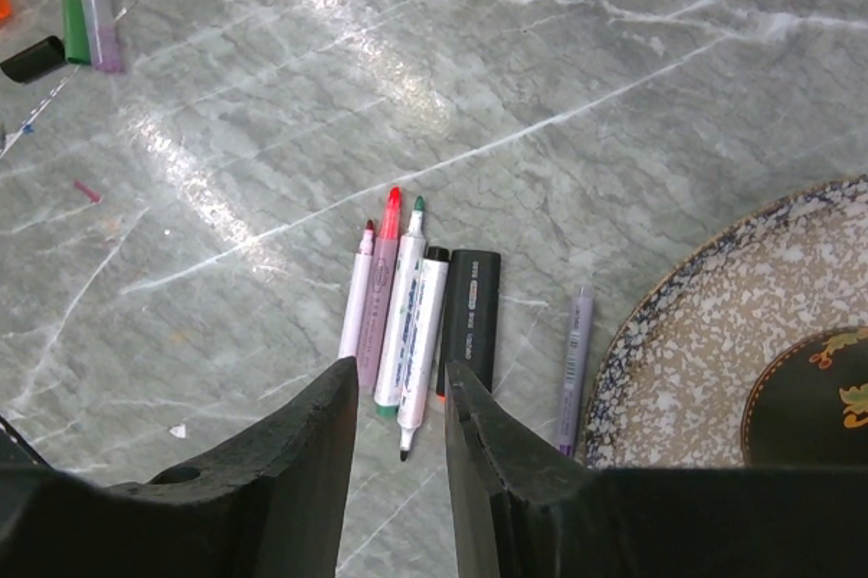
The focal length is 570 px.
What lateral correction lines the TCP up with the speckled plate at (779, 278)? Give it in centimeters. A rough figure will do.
right 18 cm
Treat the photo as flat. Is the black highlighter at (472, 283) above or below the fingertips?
above
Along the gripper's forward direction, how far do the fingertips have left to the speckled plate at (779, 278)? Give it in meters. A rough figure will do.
approximately 0.10 m
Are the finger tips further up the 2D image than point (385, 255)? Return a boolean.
false
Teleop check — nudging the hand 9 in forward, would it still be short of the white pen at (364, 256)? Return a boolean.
false
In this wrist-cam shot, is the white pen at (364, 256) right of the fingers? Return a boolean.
false
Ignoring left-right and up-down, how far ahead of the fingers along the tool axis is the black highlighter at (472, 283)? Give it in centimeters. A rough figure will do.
approximately 10 cm
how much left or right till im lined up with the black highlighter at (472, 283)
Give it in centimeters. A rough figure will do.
right 3 cm
